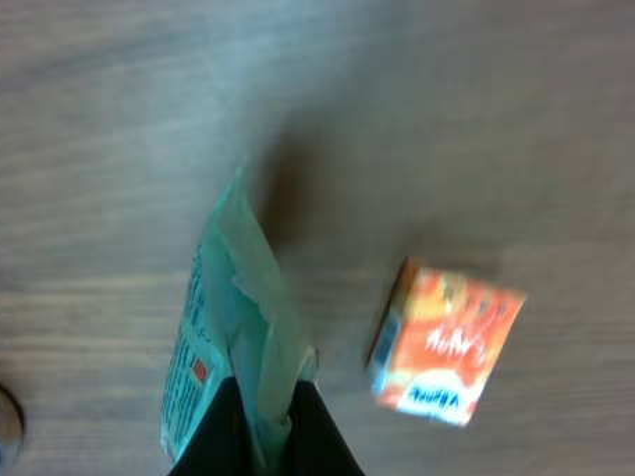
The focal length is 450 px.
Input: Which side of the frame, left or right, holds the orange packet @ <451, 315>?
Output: right
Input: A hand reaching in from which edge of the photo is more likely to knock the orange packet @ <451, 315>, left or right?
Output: right
